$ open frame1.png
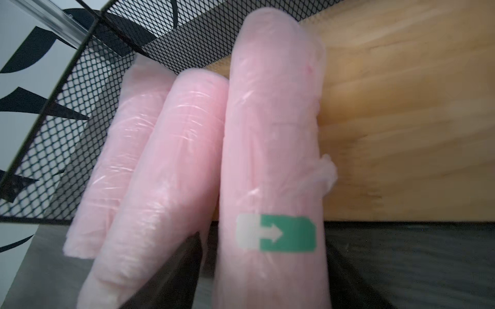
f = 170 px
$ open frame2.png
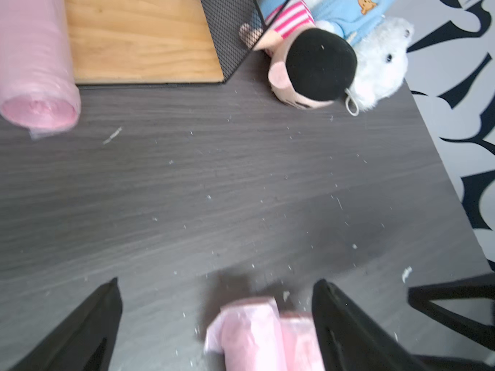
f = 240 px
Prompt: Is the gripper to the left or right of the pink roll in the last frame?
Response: Right

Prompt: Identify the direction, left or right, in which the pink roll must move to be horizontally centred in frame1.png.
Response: Right

